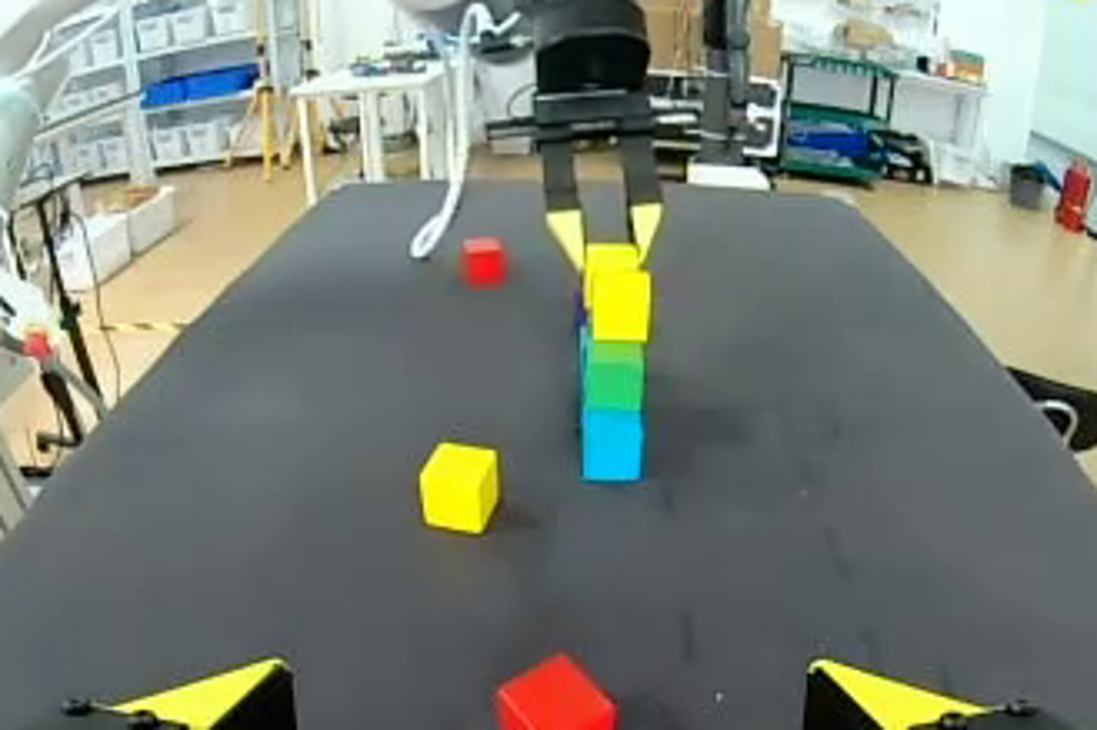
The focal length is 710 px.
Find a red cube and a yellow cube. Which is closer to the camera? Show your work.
Red cube: at (558, 715), depth ≈ 22.7 cm
Yellow cube: at (461, 481), depth ≈ 33.2 cm
Depths: 22.7 < 33.2
Closer to the camera: red cube
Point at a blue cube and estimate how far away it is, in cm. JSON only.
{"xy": [608, 431], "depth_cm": 37.1}
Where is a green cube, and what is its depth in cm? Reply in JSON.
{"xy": [608, 365], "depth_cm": 36.9}
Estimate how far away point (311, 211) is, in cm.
77.7
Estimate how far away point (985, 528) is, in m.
0.346
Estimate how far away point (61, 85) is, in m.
0.628
